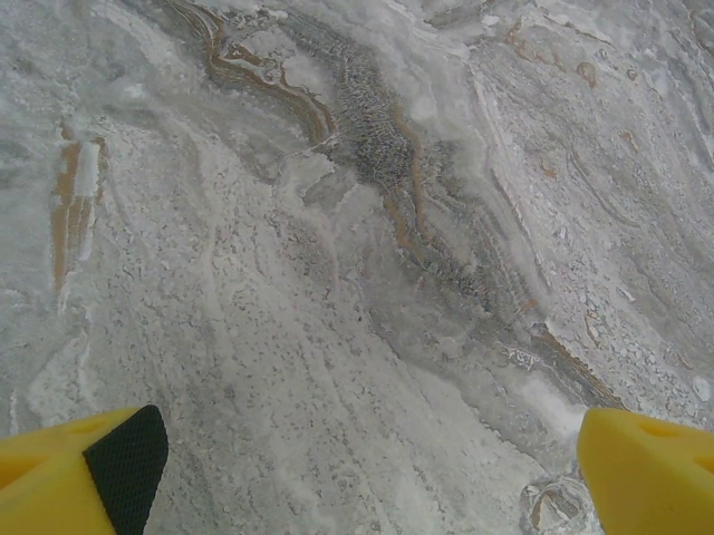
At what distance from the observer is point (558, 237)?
19.5cm

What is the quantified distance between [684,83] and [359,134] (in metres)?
0.219

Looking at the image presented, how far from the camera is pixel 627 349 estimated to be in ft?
0.622

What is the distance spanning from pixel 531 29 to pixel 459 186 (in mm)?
114

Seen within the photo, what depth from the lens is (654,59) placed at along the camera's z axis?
10.14 inches

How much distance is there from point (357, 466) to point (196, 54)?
16.1cm

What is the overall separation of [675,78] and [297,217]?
0.252 metres

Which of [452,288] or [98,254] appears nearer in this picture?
[98,254]

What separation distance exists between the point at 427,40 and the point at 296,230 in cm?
11.8

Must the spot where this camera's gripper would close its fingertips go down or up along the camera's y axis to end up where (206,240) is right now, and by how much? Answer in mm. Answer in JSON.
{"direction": "up", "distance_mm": 44}

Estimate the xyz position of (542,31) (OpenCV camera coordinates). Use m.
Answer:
(0.097, -0.127, 0.233)

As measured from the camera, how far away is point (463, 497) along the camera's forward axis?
149 millimetres

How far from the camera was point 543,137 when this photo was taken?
21.1cm

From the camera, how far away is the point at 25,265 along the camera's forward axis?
0.129 metres

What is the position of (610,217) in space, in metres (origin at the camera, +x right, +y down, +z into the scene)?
(0.119, -0.024, 0.209)

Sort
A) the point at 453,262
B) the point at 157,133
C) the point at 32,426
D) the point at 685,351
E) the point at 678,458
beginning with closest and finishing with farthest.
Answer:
the point at 678,458 → the point at 32,426 → the point at 157,133 → the point at 453,262 → the point at 685,351

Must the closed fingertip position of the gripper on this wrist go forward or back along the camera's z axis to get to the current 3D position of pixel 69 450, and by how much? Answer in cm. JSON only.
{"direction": "back", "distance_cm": 2.3}

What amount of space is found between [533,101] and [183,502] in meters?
0.222

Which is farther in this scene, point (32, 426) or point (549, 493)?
point (549, 493)

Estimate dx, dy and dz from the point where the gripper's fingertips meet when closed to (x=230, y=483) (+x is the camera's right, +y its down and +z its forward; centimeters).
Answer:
(-4.1, 2.9, 3.7)

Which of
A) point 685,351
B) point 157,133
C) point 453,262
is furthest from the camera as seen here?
point 685,351

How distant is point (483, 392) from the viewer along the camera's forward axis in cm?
16.3

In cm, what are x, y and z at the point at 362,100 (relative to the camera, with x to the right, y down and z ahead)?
(0.0, -7.0, 18.4)

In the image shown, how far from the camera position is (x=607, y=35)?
0.250 m

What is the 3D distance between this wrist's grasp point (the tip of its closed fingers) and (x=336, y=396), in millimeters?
55

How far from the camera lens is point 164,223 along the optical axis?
0.145 metres

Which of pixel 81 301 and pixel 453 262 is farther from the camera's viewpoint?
pixel 453 262
